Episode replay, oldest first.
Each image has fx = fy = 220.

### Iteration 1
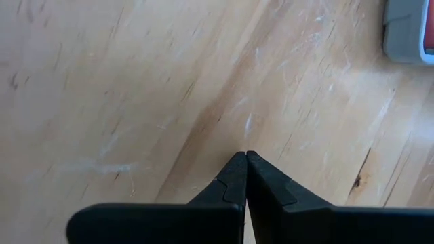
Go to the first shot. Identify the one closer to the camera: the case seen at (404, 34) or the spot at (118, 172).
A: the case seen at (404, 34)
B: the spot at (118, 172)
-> B

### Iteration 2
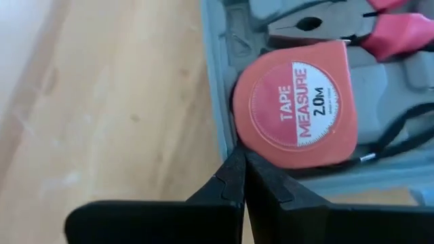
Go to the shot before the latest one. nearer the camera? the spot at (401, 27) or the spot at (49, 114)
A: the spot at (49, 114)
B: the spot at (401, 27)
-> A
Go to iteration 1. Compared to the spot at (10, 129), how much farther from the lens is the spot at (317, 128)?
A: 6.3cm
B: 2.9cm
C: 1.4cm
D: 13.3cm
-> A
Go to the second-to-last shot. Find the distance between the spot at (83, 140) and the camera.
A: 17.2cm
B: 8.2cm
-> B
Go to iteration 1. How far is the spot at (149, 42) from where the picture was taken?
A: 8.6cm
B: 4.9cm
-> A
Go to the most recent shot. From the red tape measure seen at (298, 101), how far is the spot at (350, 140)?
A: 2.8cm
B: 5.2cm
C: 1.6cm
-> A
